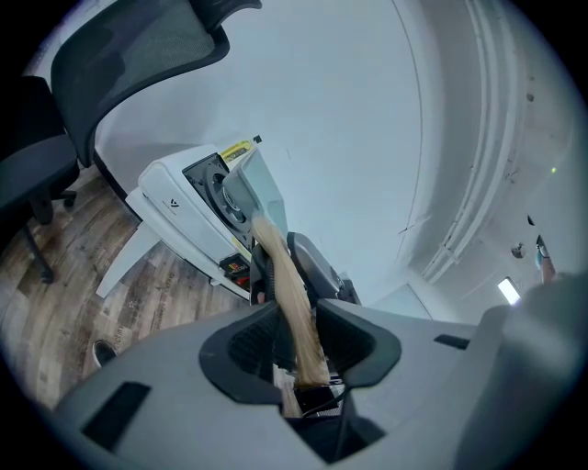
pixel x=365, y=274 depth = 193 cm
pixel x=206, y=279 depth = 112 cm
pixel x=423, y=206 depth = 133 cm
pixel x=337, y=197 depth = 96 cm
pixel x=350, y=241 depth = 132 cm
